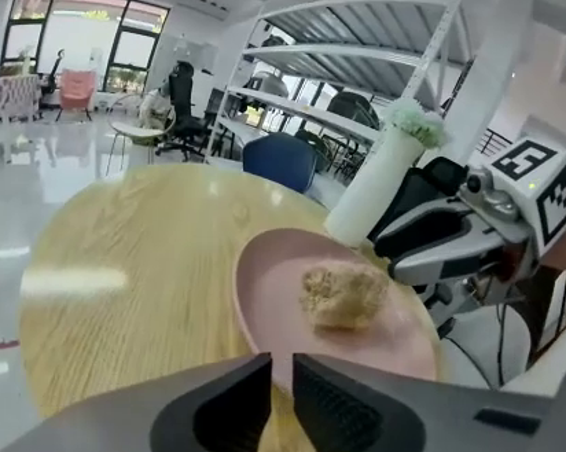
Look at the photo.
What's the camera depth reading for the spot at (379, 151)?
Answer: 0.363 m, roughly.
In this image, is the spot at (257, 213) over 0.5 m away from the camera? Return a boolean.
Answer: false
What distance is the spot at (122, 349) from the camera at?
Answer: Roughly 0.103 m from the viewpoint.
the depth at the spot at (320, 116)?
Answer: Roughly 1.188 m from the viewpoint.
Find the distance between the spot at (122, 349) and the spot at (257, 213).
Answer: Somewhere around 0.277 m.
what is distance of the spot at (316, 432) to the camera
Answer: Looks like 0.067 m.
